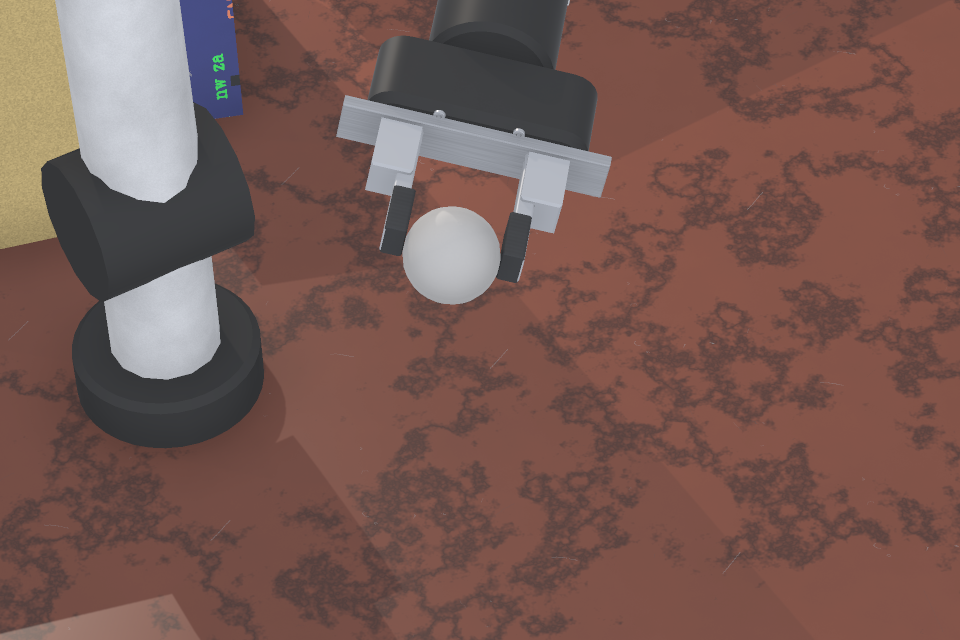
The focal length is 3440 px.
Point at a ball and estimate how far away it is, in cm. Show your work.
Position in the image: (451, 255)
Opposite edges: (447, 207), (455, 303)
Span in the image = sqrt((455 - 447)^2 + (303 - 207)^2) = 96 px
Physical span ≈ 3.9 cm
Distance = focal length * physical span / span in the image = 3440 * 3.9 / 96 = 139.8 cm
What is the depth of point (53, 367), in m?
1.875
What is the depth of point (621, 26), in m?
2.056
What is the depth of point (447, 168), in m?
1.975
